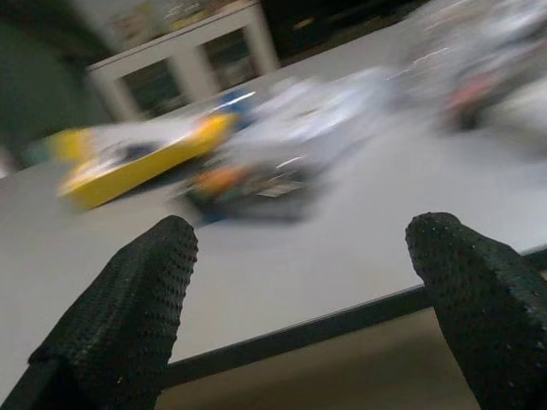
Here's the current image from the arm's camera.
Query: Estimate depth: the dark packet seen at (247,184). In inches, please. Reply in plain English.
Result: In this image, the depth of the dark packet seen at (247,184) is roughly 9.6 in.
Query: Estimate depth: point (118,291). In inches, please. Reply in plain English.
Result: In this image, the depth of point (118,291) is roughly 2.6 in.
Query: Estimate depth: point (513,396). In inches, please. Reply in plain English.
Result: In this image, the depth of point (513,396) is roughly 2.4 in.
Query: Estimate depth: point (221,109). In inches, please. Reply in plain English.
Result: In this image, the depth of point (221,109) is roughly 17.6 in.
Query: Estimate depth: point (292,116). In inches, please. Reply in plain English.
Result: In this image, the depth of point (292,116) is roughly 13.0 in.
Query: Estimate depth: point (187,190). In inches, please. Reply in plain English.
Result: In this image, the depth of point (187,190) is roughly 10.2 in.
